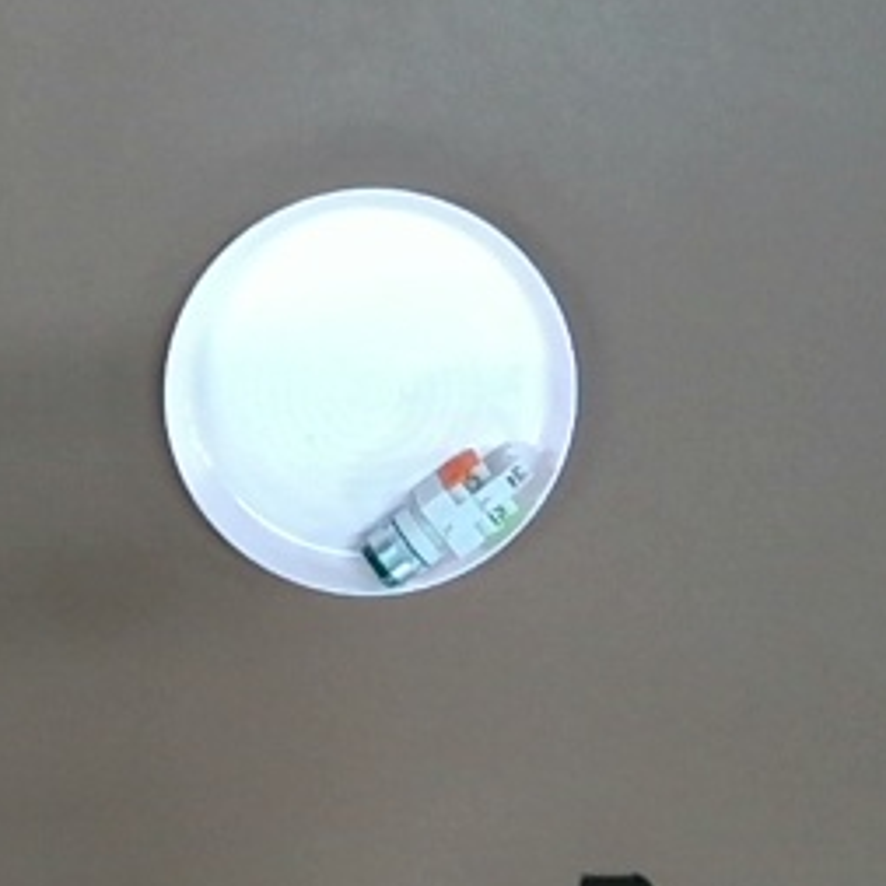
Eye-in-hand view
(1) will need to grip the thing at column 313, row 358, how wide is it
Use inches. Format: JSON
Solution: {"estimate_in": 7.3}
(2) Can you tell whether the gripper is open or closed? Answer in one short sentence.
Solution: No, too little of the gripper is in view to tell whether it is open or closed.
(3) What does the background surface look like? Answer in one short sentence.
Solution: It is a plain, grey-brown surface.
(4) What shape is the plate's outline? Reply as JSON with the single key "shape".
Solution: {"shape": "round"}
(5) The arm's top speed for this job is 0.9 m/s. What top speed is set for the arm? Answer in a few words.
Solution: 0.9 m/s
